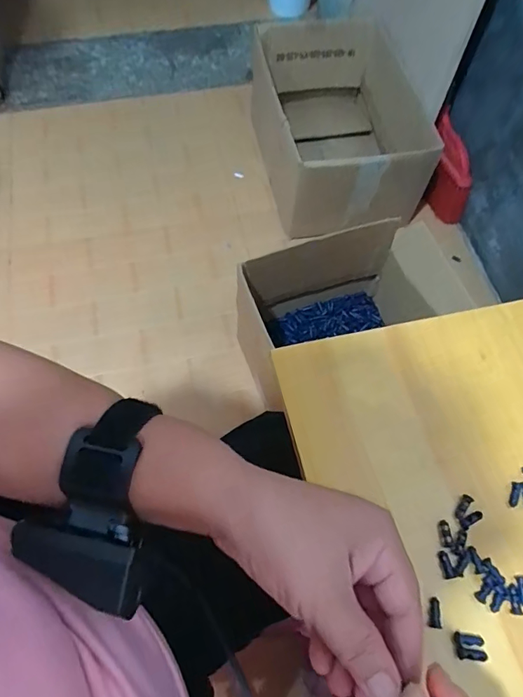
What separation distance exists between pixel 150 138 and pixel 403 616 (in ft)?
3.683

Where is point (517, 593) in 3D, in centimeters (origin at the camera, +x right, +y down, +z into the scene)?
(16.0, 15.3, 29.2)

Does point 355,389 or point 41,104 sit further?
point 41,104

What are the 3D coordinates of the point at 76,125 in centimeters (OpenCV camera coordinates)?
(-43.6, -52.5, 110.0)

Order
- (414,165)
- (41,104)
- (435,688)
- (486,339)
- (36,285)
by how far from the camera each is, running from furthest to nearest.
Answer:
(41,104)
(36,285)
(414,165)
(486,339)
(435,688)

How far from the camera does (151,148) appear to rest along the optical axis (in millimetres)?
1086

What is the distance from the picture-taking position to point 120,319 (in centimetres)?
92.6

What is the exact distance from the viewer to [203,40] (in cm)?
119.0

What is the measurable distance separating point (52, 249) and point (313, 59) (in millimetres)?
700

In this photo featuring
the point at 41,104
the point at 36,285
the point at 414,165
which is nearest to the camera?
the point at 414,165

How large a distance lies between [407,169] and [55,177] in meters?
0.782

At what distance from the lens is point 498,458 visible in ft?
1.074

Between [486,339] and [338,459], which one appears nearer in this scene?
[338,459]

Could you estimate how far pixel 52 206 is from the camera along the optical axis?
1.055 meters

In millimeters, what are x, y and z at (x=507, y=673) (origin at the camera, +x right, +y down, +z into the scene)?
(143, 190, 272)

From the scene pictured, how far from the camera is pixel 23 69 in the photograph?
4.089 feet

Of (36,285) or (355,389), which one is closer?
(355,389)

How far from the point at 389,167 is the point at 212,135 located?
18.58 inches

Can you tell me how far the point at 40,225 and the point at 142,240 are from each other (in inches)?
9.90

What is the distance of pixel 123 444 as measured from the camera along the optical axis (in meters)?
0.236

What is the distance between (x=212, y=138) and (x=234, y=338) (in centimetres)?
52.8

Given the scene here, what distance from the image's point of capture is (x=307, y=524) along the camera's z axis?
222 mm

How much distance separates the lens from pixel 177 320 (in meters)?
0.915
